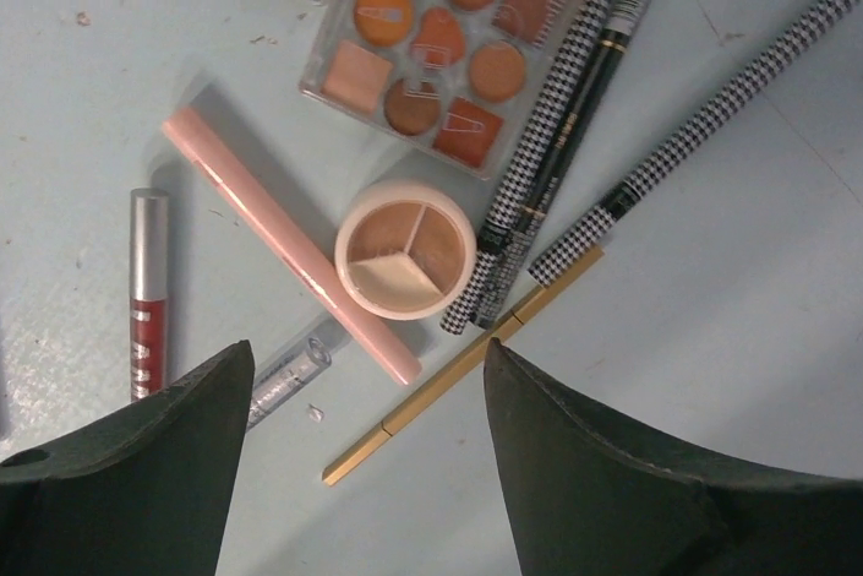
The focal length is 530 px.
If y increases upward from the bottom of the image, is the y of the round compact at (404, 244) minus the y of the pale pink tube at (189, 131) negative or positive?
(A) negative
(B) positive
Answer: (A)
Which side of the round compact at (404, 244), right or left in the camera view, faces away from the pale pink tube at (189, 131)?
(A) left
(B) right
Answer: (B)
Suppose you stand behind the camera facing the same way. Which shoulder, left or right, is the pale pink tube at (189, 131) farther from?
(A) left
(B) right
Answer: (B)
